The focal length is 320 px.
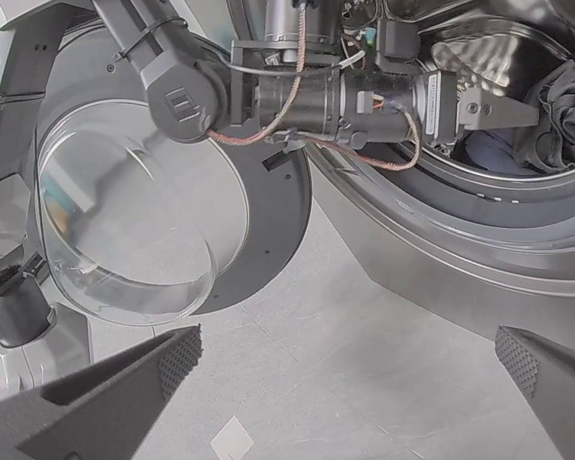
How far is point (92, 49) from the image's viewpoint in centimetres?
28.8

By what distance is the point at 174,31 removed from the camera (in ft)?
0.648

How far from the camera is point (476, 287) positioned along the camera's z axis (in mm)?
366

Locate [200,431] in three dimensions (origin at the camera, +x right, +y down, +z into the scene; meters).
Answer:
(-0.214, 0.478, 0.704)

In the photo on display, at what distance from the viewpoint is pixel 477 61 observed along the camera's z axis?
417mm

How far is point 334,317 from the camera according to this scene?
720 mm

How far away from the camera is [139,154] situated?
36.1cm

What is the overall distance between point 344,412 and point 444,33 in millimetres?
710

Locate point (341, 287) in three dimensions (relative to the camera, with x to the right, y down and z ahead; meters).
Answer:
(0.127, 0.140, 0.762)

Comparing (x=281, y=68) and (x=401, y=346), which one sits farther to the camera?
(x=401, y=346)

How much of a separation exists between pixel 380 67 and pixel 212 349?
840 mm

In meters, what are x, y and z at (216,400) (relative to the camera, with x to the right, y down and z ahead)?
(-0.178, 0.413, 0.740)

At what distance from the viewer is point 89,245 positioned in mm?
457

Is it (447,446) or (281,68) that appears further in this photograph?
(447,446)

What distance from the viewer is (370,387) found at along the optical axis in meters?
0.568

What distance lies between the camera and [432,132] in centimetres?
19.9

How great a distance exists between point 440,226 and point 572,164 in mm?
159

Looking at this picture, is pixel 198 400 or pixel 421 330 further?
pixel 198 400

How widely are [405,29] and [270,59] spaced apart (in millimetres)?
101

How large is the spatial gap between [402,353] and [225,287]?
13.73 inches

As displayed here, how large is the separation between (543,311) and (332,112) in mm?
331

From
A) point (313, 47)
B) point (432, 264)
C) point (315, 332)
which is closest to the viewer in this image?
point (313, 47)

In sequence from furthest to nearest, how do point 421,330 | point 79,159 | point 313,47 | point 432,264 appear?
point 421,330 > point 432,264 > point 79,159 > point 313,47
